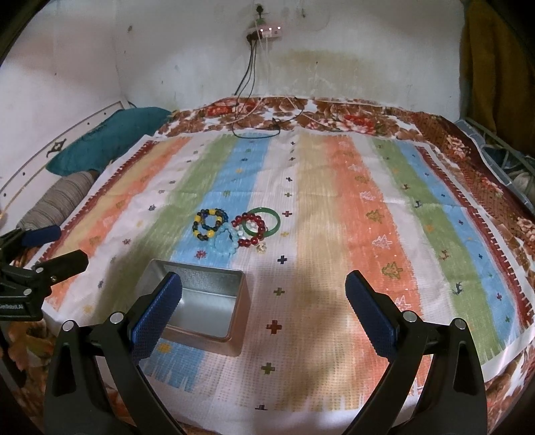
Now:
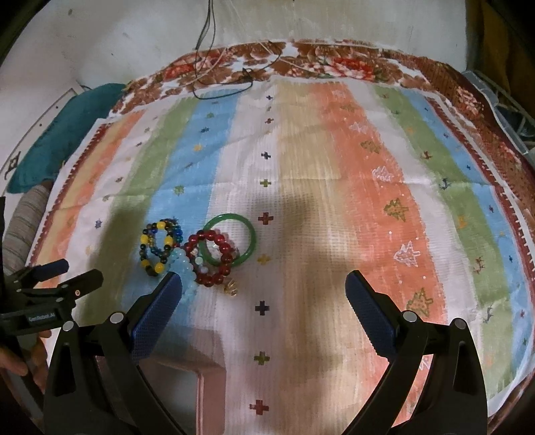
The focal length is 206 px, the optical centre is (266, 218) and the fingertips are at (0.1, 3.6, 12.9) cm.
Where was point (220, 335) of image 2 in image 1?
[251, 276]
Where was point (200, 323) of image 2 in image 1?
[237, 269]
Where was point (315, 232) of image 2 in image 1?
[318, 222]
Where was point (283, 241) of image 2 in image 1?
[297, 225]
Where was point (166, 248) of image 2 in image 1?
[217, 222]
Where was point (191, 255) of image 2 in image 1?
[235, 229]
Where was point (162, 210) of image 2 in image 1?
[212, 204]
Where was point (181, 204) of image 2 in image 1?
[227, 202]
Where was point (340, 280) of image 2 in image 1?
[334, 250]
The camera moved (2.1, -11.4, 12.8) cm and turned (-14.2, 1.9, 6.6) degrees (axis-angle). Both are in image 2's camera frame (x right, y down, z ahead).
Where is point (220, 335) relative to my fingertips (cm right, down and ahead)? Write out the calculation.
Match in image 1: (251, 276)
Lens distortion: too large to triangulate
Depth by eye ≈ 19.6 cm
Right of the camera ≈ -5.0 cm
Down from the camera ≈ 12.8 cm
Offset = (right, down, depth) - fingertips = (-5.0, 12.8, 19.6) - (0.1, 3.6, 12.9) = (-5.1, 9.2, 6.7) cm
Is that point where the fingertips would close? no
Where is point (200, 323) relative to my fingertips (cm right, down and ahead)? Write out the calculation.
Match in image 1: (237, 269)
Lens distortion: too large to triangulate
Depth by eye ≈ 20.5 cm
Right of the camera ≈ -7.5 cm
Down from the camera ≈ 11.9 cm
Offset = (right, down, depth) - fingertips = (-7.5, 11.9, 20.5) - (0.1, 3.6, 12.9) = (-7.6, 8.3, 7.6) cm
Is that point where the fingertips would close? no
